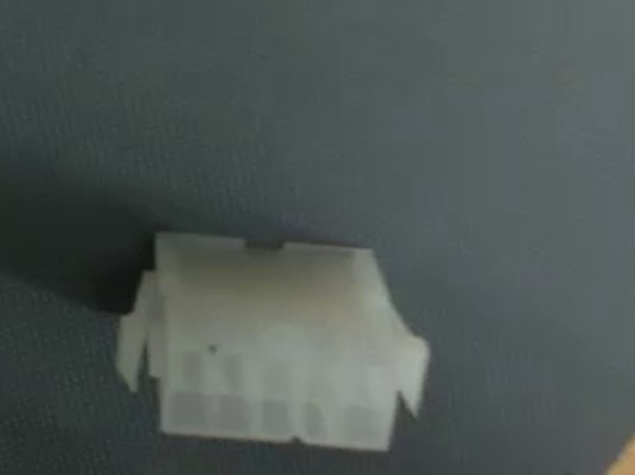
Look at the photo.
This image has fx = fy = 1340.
open gripper how much for the terminal at column 269, row 345? A rough figure will do. Don't use digits.
Answer:
three centimetres
From where this photo was taken, how far away is the terminal at column 269, row 345? A rough figure will do. Don't use digits.
Answer:
thirteen centimetres
